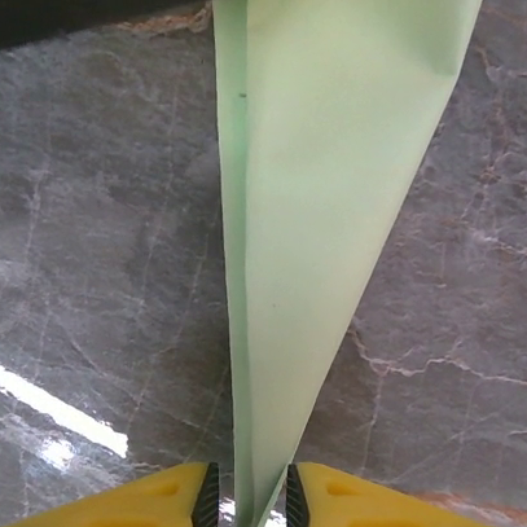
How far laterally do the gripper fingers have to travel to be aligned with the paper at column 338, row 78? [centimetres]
The off-center distance of the paper at column 338, row 78 from the gripper centerline is 1.5 centimetres to the right.
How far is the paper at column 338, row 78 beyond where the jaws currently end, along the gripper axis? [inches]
Moving straight along its axis, the tool tip reaches the level of the paper at column 338, row 78 after 1.1 inches.
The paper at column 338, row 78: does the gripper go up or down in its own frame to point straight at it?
In the gripper frame, pointing straight at the paper at column 338, row 78 requires the gripper to move up.
